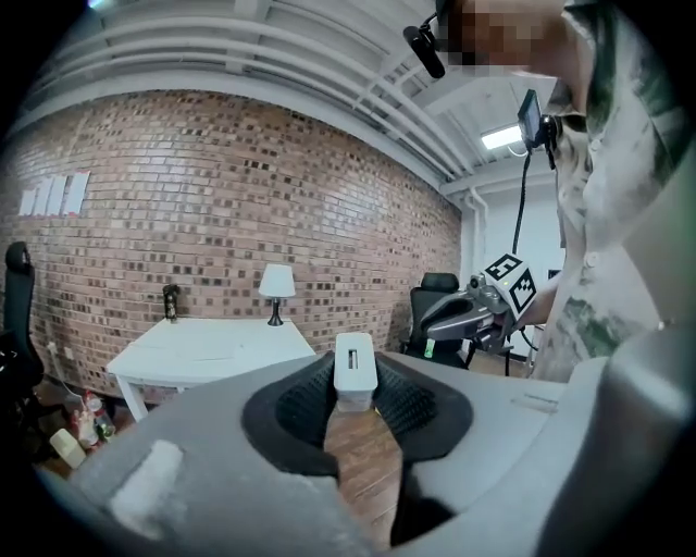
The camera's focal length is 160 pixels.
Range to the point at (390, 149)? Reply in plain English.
I'd say 1.50 m.
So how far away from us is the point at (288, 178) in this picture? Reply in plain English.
Approximately 0.99 m.
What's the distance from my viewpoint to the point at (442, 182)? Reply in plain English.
I'd estimate 2.06 m.
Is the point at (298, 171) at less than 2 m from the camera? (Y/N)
Y
